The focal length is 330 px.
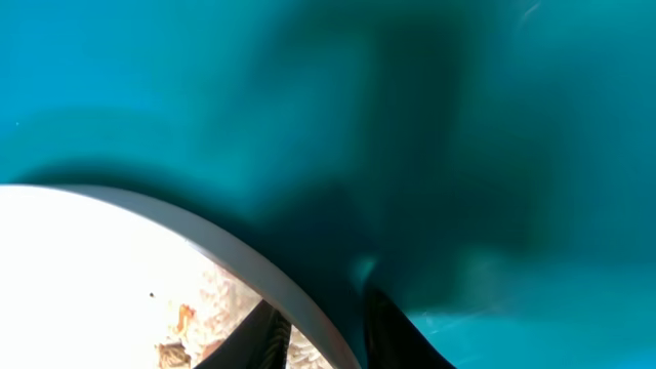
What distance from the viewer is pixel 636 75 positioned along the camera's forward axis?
64mm

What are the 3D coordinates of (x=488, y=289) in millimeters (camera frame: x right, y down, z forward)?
(42, 27, 88)

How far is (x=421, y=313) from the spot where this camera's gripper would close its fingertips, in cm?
2.8

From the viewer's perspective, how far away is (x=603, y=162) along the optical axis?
7.0cm

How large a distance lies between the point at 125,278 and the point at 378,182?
0.270ft

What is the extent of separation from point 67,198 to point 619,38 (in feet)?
0.455

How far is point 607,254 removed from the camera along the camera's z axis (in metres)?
0.077

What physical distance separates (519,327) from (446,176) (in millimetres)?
48

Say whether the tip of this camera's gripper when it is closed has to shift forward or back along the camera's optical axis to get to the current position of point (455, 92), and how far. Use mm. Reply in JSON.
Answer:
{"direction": "back", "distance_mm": 22}

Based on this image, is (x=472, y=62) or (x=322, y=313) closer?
(x=472, y=62)

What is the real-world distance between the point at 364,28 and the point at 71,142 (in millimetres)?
98

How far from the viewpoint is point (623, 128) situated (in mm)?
67

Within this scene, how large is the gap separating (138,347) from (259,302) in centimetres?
6.0

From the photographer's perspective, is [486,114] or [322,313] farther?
[322,313]

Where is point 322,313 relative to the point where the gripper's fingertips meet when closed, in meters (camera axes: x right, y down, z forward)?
(-0.001, 0.003, 0.000)

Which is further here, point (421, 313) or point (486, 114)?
point (421, 313)

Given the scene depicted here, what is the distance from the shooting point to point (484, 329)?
0.092 metres

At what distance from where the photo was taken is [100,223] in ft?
0.316

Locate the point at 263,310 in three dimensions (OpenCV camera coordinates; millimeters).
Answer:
(-15, 29, 77)

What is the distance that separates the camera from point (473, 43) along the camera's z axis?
6.9 cm

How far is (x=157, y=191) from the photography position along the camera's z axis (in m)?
0.103

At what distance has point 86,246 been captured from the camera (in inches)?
3.96

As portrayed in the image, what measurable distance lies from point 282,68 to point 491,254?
0.070 meters

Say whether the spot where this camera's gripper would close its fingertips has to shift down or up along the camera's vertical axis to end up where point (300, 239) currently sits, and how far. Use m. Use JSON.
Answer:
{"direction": "up", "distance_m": 0.018}

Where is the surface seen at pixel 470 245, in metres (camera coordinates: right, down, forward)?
(0.036, 0.015, 0.085)
